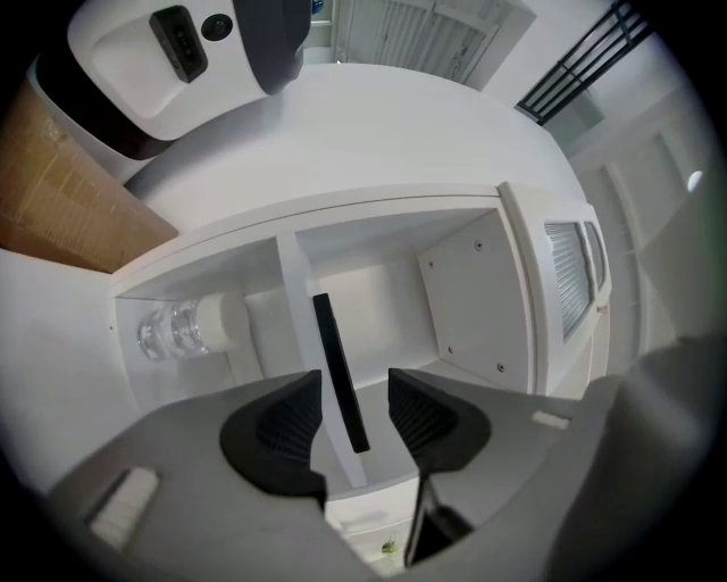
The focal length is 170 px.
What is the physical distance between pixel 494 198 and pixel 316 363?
26.0 centimetres

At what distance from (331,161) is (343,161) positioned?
3.3 centimetres

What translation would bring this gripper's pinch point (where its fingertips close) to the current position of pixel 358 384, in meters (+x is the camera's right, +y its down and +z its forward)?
(-0.012, 0.163, 0.241)

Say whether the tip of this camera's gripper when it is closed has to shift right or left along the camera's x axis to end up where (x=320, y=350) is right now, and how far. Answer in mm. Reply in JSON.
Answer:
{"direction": "left", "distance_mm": 36}

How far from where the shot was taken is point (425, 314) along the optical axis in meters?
0.384

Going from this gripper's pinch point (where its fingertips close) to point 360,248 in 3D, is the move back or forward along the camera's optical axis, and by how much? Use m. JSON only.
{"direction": "forward", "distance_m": 0.111}

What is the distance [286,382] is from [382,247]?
0.212 metres

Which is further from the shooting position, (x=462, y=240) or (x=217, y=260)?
(x=462, y=240)

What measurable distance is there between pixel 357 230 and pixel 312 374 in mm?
127

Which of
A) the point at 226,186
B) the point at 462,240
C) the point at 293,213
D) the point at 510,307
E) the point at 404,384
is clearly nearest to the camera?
the point at 404,384

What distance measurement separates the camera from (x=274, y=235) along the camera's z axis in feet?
0.402

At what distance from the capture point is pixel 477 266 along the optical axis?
21.8 cm

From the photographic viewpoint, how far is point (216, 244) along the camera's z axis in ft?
0.376

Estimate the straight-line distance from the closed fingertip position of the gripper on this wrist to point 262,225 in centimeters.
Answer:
13.4

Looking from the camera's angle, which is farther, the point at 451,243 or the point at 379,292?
the point at 379,292

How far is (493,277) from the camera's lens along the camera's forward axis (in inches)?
7.68

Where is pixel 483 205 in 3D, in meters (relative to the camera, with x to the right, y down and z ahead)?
(0.139, -0.093, 0.158)

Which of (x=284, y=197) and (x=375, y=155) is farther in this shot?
(x=375, y=155)

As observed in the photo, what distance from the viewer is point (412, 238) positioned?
0.229 metres

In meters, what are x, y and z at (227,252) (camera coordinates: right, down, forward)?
(-0.111, -0.029, 0.122)

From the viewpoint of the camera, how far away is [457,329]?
0.293 meters

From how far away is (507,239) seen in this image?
162 millimetres

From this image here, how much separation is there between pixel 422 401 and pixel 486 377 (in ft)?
0.884

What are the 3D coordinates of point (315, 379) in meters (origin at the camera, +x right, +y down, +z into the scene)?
(-0.025, 0.051, 0.087)

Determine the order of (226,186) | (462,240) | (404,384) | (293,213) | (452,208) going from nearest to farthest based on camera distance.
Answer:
1. (404,384)
2. (293,213)
3. (452,208)
4. (462,240)
5. (226,186)

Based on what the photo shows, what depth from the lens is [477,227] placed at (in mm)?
199

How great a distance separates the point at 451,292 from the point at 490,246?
0.395 feet
